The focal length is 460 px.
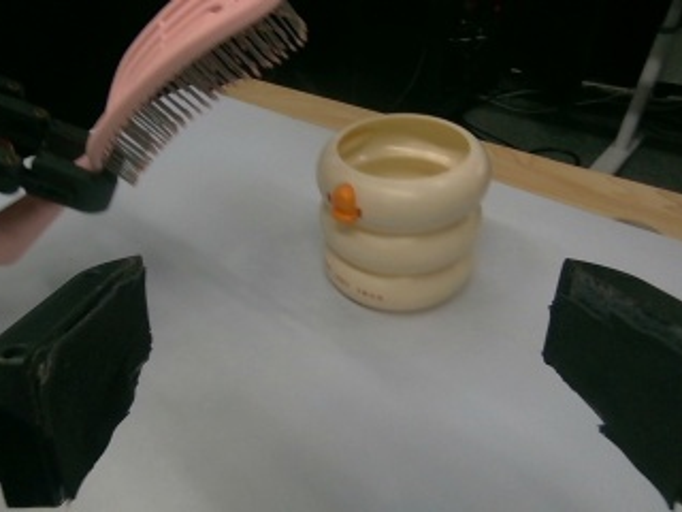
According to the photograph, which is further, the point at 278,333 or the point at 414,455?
the point at 278,333

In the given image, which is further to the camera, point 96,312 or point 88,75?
point 88,75

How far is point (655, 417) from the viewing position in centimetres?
7.3

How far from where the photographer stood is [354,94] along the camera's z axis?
1.686m

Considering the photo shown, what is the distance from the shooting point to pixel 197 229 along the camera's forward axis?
0.386 metres

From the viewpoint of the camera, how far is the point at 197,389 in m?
0.269

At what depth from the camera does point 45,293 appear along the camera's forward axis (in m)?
0.333

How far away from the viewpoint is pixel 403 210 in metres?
0.250

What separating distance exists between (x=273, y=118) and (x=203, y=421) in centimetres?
38.3

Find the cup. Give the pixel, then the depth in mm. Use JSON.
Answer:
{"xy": [403, 214], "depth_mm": 251}

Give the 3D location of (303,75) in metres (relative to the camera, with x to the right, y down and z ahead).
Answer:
(-0.135, -0.639, 1.634)

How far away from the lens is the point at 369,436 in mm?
246

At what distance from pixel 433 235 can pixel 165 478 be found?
0.634 ft

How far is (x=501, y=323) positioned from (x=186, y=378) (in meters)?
0.199

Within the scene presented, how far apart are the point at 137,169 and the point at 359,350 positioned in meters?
0.165

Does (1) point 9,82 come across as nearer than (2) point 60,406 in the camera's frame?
No

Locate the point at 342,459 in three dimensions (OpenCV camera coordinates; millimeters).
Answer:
(0, 104, 237)

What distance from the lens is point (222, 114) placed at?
55.8 centimetres
